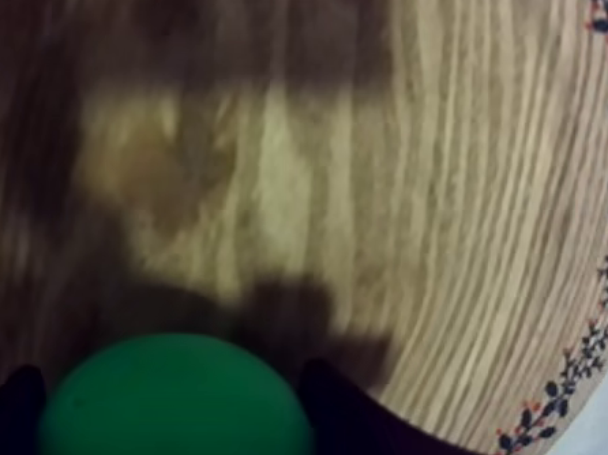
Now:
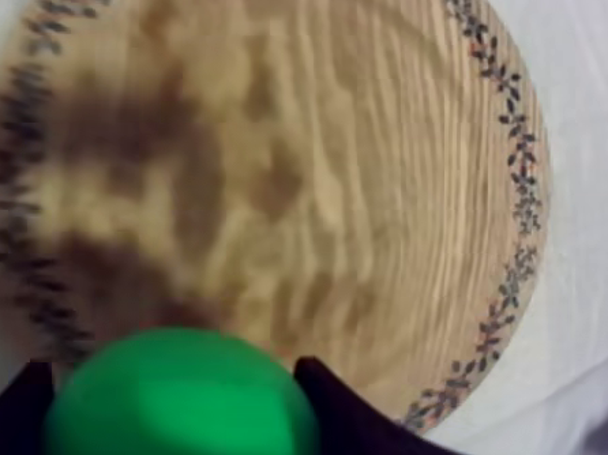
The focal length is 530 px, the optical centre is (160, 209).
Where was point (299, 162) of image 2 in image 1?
[231, 125]
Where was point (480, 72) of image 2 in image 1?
[589, 18]
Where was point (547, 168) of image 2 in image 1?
out of view
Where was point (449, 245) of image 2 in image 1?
[486, 308]
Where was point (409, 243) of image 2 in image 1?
[420, 297]
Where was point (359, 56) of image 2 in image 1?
out of view
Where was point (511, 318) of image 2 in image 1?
[549, 424]
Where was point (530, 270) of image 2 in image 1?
[596, 356]
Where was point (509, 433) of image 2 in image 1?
out of view
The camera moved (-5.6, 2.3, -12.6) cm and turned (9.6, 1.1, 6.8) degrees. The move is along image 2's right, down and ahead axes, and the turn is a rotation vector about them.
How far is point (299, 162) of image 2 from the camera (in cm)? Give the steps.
In image 1: (231, 125)
Lens distortion: small
With the camera's turn undone = (231, 125) rotated by (-9.6, -1.1, -6.8) degrees = (215, 207)
Shift in x = 215 - 299 = -84 px
Pixels from centre = 215 - 160 = 55 px
Depth = (focal length × move right - pixels from centre × move ahead) / shift = (530 × (-5.6) - 55 × (-12.6)) / (-84) = (-2968 - (-693)) / (-84) = -2275 / (-84) = 27.1 cm
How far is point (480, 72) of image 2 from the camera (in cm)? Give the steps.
In image 1: (589, 18)
Lens distortion: too large to triangulate
Estimated depth ≈ 25.9 cm
